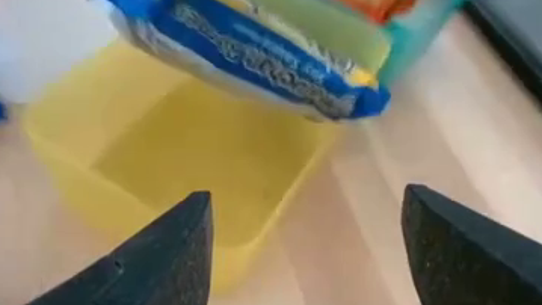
yellow container position in the image:
183,157
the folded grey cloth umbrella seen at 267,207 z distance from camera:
can't see any folded grey cloth umbrella
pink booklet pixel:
not in the image
the spot at 120,295 distance from lens:
6.3 cm
